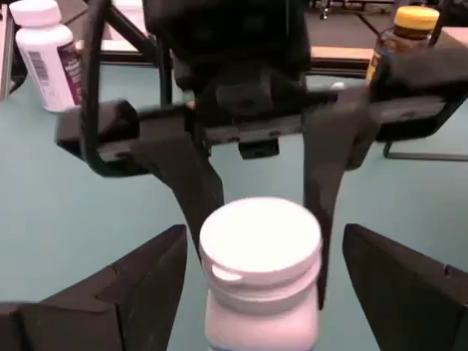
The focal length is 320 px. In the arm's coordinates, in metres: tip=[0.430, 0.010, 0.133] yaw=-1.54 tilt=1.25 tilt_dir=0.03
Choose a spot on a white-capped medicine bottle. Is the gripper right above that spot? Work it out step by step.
White-capped medicine bottle: pixel (262, 230)
Where the gripper would land: (263, 237)
Offset right in the image ≈ -0.002 m
Offset up in the image ≈ -0.007 m (as if seen from straight overhead; perspective puts the point's pixel above the landing spot)
Image right, in the arm's axes = (cos(yaw), sin(yaw)) = (cos(-1.54), sin(-1.54)) = (0.031, -1.000)
Image up, in the arm's axes = (-sin(yaw), cos(yaw)) = (1.000, 0.031)
Move = offset right × image right + offset up × image up = -0.002 × (0.031, -1.000) + (-0.007) × (1.000, 0.031) = (-0.007, 0.002) m
Target = tip + move = (0.430, 0.010) + (-0.007, 0.002) = (0.423, 0.012) m
Length of the move = √((-0.007)² + 0.002²) = 0.007 m
Lined up (within 0.02 m)? 0.007 < 0.02, so yes
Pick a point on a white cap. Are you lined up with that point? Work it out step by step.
White cap: pixel (27, 16)
Where the gripper would land: (263, 237)
Offset right in the image ≈ -0.251 m
Offset up in the image ≈ 0.333 m
Image right, in the arm's axes = (cos(yaw), sin(yaw)) = (cos(-1.54), sin(-1.54)) = (0.031, -1.000)
Image up, in the arm's axes = (-sin(yaw), cos(yaw)) = (1.000, 0.031)
Move = offset right × image right + offset up × image up = -0.251 × (0.031, -1.000) + 0.333 × (1.000, 0.031) = (0.325, 0.261) m
Target = tip + move = (0.430, 0.010) + (0.325, 0.261) = (0.755, 0.271) m
Length of the move = √(0.325² + 0.261²) = 0.417 m
Lined up (within 0.02 m)? 0.417 ≥ 0.02, so no
